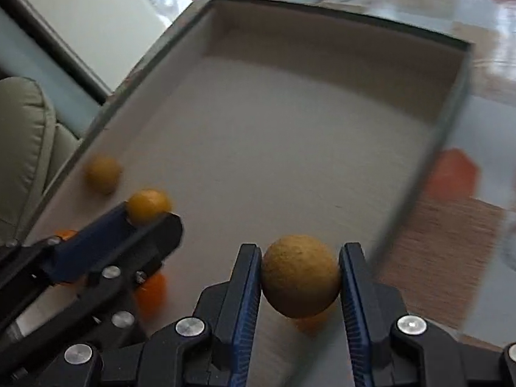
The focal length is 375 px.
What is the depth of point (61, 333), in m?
0.09
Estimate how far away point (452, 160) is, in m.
0.19
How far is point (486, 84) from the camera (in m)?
0.20
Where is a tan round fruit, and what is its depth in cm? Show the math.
Pixel: (302, 273)
Endpoints: (265, 252), (334, 301)
Apparent span = sqrt((334 - 265)**2 + (301 - 252)**2) = 85 px
Real span ~ 2.6 cm
Depth = focal length * real span / apparent span = 375 * 2.6 / 85 = 11.5 cm
